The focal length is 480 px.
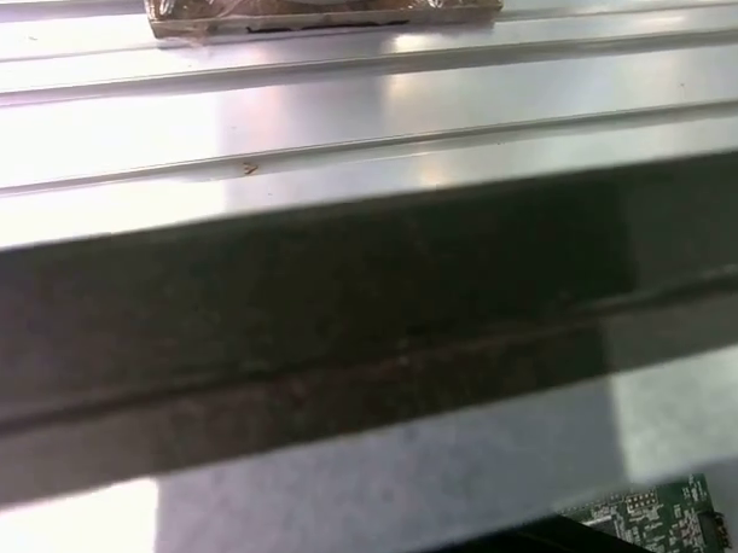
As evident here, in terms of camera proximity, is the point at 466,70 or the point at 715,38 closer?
the point at 466,70

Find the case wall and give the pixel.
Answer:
[338,318]

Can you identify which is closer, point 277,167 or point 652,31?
point 277,167

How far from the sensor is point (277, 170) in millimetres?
209

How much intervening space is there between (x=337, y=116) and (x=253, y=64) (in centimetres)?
4.3

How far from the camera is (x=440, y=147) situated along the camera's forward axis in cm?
22.4

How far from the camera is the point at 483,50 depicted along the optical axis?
0.231 m

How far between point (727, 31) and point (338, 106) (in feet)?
0.733

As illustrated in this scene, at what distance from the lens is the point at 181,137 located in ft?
0.661

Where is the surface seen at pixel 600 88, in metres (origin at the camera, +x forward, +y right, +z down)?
(0.241, 0.116, -0.094)

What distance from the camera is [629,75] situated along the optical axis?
0.246 m

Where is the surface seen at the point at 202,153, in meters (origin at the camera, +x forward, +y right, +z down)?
(0.202, -0.071, -0.052)

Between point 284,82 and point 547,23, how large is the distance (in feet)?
0.443

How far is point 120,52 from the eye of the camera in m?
0.201

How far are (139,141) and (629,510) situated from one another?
9.65 inches

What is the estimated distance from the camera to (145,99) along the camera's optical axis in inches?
7.93

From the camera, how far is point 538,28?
238 millimetres

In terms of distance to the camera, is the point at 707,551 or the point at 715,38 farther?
the point at 715,38
